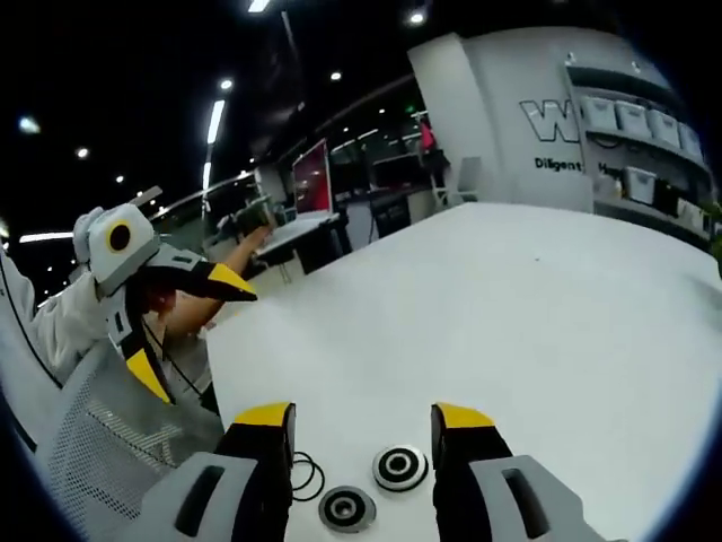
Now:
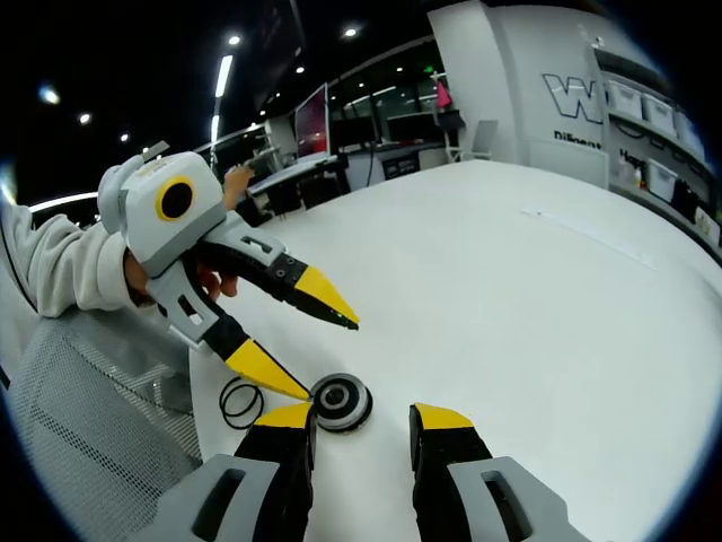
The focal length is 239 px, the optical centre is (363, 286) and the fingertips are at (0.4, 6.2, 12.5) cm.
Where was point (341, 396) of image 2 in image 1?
[404, 464]
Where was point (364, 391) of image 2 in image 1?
[422, 457]
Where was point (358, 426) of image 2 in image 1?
[417, 485]
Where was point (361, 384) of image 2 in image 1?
[417, 450]
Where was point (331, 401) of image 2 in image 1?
[395, 467]
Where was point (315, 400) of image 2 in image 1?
[380, 467]
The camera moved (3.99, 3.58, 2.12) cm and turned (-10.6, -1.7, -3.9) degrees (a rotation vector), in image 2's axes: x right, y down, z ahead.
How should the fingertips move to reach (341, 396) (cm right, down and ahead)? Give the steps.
Same point in image 1: (404, 464)
Lens distortion: too large to triangulate
Depth ~ 14.3 cm
Right of the camera ~ -1.5 cm
Down from the camera ~ 7.1 cm
From the fingertips = (right, down, depth) - fingertips = (-1.5, 7.1, 14.3) - (0.4, 6.2, 12.5) = (-1.9, 0.9, 1.8) cm
Would closing now pinch that exact spot? no
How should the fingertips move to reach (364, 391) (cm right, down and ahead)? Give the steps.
Same point in image 1: (422, 457)
Lens distortion: too large to triangulate
Depth ~ 14.4 cm
Right of the camera ~ 0.1 cm
Down from the camera ~ 6.7 cm
From the fingertips = (right, down, depth) - fingertips = (0.1, 6.7, 14.4) - (0.4, 6.2, 12.5) = (-0.3, 0.5, 1.9) cm
Would closing now pinch that exact spot? no
